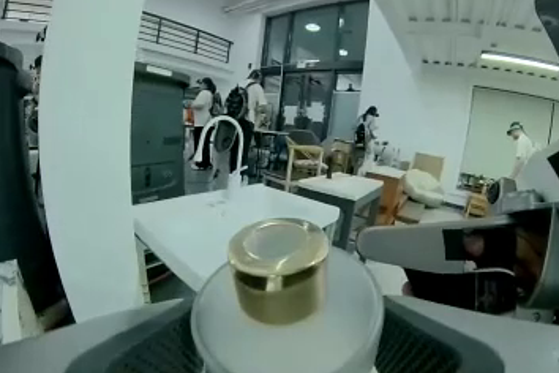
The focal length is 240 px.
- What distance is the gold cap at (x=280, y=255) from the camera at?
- About 6.3 centimeters
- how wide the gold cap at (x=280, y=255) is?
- About 2.4 centimeters
